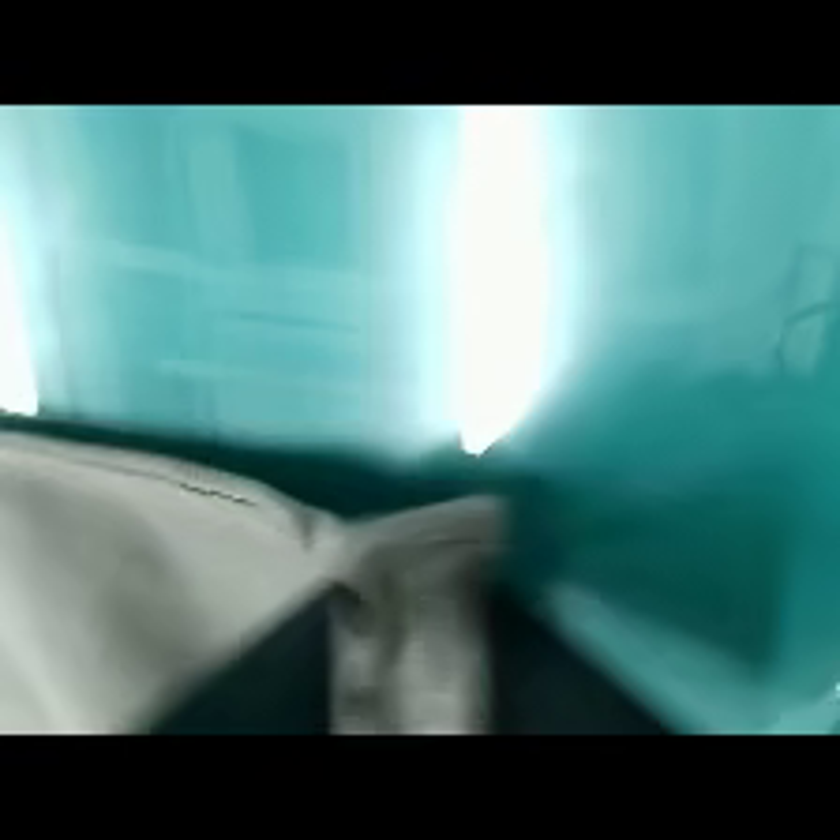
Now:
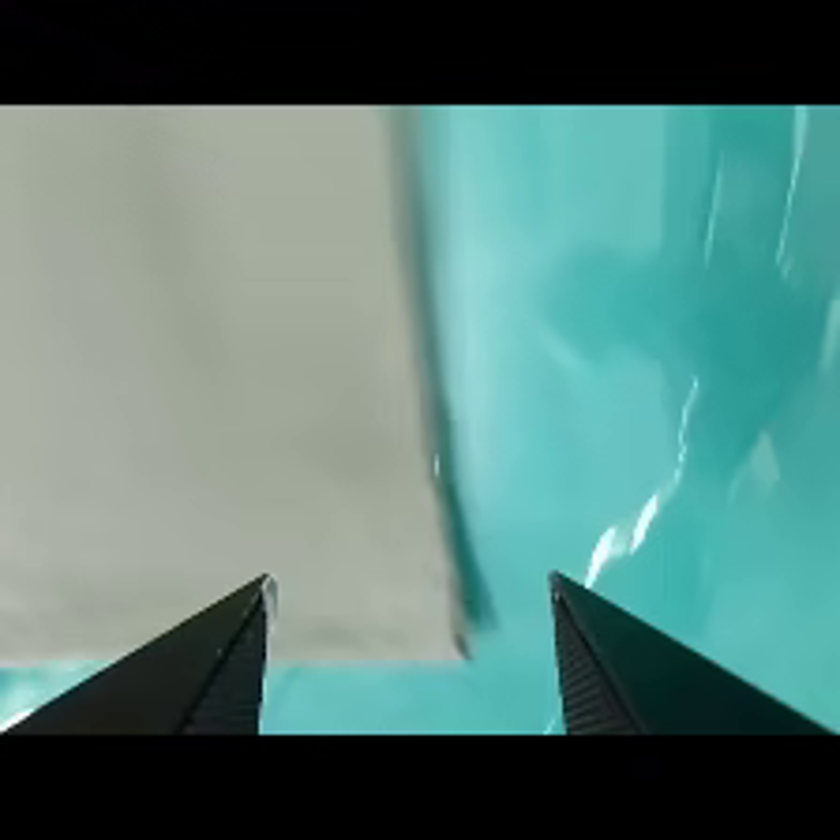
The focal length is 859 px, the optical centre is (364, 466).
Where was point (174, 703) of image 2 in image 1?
on the gripper
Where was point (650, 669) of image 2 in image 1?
on the gripper
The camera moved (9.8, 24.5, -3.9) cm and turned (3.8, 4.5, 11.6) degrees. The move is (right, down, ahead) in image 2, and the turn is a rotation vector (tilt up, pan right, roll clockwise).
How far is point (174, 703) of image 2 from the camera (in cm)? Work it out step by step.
Match in image 1: it moves with the camera, so can't triangulate
Estimated depth ≈ 11.8 cm
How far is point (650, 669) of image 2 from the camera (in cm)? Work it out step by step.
Match in image 1: it moves with the camera, so can't triangulate
Estimated depth ≈ 12.1 cm
